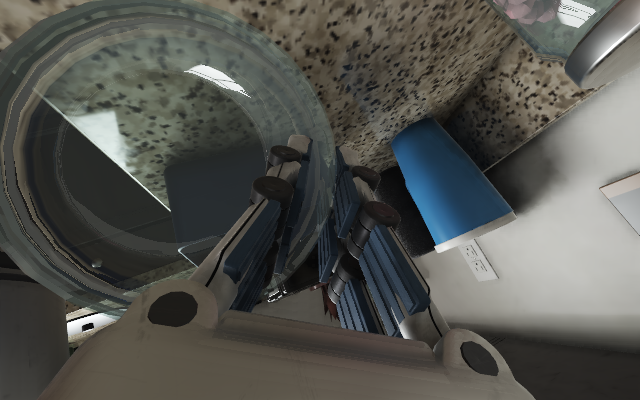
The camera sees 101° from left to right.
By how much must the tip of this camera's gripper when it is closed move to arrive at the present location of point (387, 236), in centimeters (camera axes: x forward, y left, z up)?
(-6.1, -2.5, -1.6)

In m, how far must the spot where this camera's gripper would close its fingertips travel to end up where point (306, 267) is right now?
0.845

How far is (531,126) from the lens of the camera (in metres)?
0.455

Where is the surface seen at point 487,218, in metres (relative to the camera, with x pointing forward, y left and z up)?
(0.470, -0.296, -0.033)

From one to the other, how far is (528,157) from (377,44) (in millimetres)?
378

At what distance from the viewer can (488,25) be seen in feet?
1.255

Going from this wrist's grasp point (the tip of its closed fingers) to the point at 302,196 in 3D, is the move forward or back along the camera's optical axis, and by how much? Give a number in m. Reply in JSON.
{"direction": "back", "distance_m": 0.048}

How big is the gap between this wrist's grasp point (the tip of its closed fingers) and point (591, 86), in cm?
25.7

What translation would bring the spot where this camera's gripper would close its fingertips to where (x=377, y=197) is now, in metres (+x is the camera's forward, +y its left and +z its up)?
(0.627, -0.171, 0.003)

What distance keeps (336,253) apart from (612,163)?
509mm

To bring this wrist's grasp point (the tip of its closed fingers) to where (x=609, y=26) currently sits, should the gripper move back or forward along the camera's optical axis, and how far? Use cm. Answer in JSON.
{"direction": "forward", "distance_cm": 2.0}

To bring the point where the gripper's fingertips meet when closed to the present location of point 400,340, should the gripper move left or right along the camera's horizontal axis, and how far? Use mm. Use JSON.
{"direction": "right", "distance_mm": 21}

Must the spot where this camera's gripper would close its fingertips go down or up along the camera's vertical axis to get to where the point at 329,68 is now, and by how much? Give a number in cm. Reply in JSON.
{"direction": "up", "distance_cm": 16.1}

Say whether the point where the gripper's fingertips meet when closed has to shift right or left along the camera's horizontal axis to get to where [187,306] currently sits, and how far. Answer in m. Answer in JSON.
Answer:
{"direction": "left", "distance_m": 0.021}

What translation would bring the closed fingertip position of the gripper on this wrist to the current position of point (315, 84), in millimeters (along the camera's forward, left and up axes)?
(200, 3, 148)

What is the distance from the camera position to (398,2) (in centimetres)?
28.9

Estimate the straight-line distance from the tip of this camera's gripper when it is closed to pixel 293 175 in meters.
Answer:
0.040

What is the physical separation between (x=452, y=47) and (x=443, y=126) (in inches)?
10.40

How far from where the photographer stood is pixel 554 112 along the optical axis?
1.370ft

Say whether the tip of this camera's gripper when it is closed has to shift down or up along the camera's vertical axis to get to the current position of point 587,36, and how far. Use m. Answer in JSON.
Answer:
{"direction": "up", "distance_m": 0.107}
